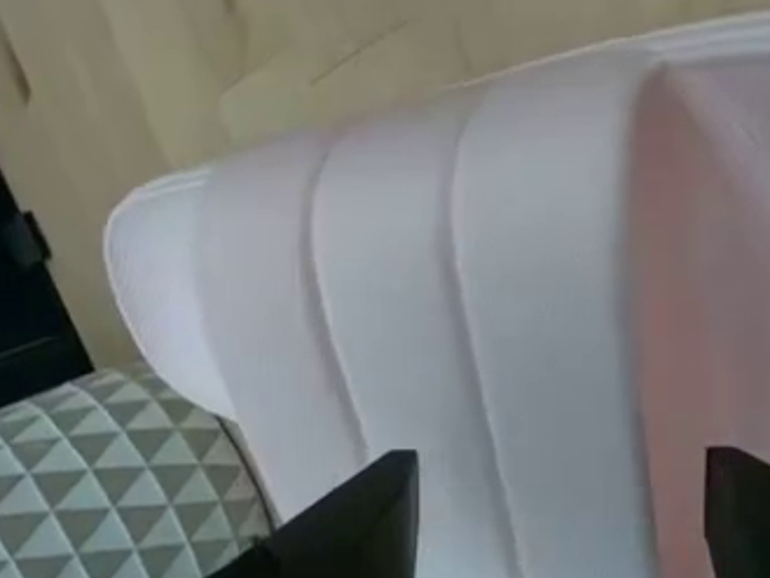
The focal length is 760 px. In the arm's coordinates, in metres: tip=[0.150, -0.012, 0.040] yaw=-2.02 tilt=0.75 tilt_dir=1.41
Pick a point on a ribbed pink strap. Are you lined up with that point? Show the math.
Ribbed pink strap: pixel (506, 324)
Spot straight below the gripper: (602, 440)
Gap right in the image ≈ -0.018 m
Gap up in the image ≈ 0.015 m
Image right, in the arm's axes = (cos(yaw), sin(yaw)) = (cos(-2.02), sin(-2.02)) = (-0.434, -0.901)
Image up, in the arm's axes = (-sin(yaw), cos(yaw)) = (0.901, -0.434)
Move = gap right · image right + gap up · image up = -0.018 · (-0.434, -0.901) + 0.015 · (0.901, -0.434) = (0.021, 0.010) m
Target = tip + move = (0.150, -0.012) + (0.021, 0.010) = (0.171, -0.002) m
Length of the move = √(0.021² + 0.010²) = 0.023 m
Lined up (within 0.02 m)? 0.023 ≥ 0.02, so no
